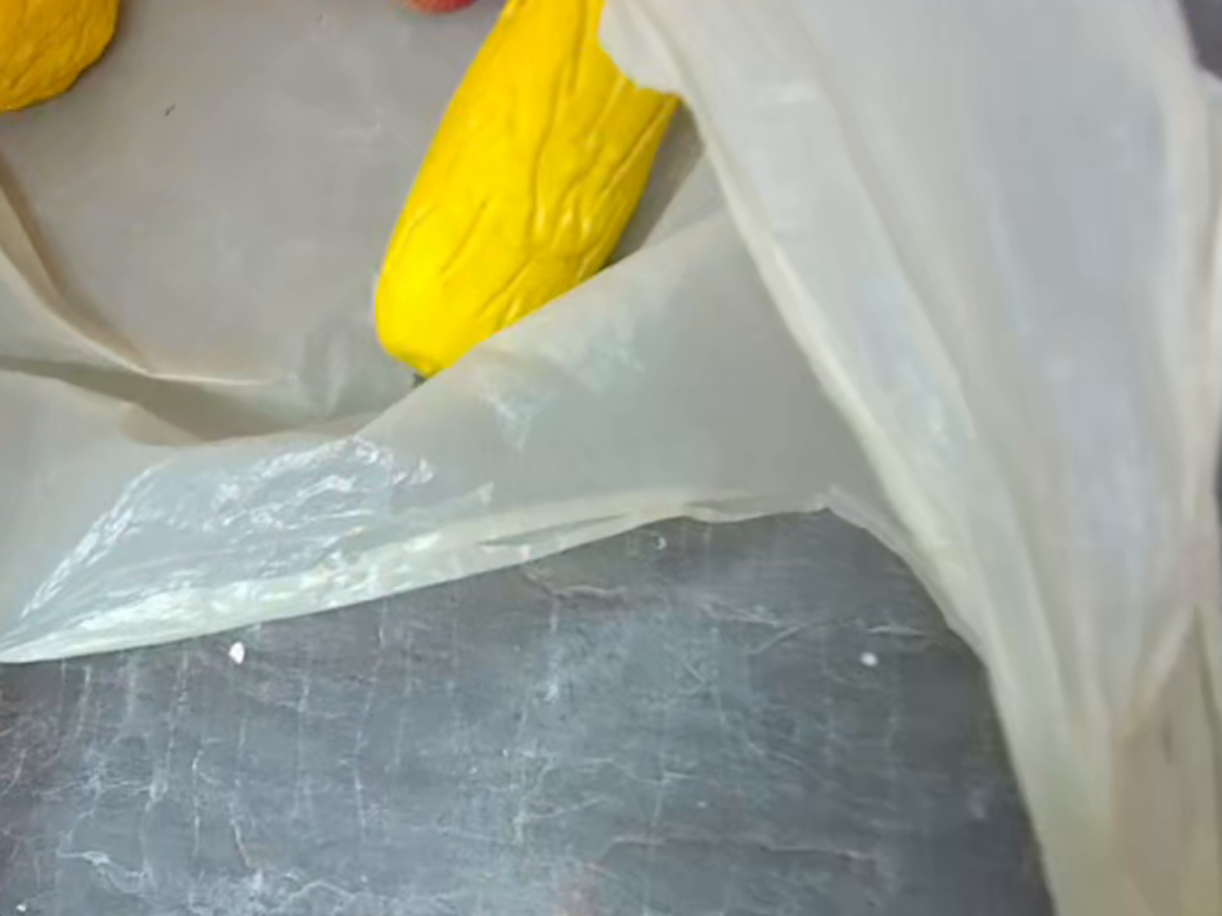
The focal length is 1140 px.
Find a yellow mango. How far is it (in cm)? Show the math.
Location: (528, 190)
Endpoints: (440, 125), (628, 219)
Size in the image = √((628 - 440)² + (219 - 125)²) = 210 px
True size ≈ 4.9 cm
Distance = focal length × true size / size in the image = 1140 × 4.9 / 210 = 26.6 cm
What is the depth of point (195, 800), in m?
0.289
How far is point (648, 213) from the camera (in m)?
0.296
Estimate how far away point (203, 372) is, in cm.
31.4
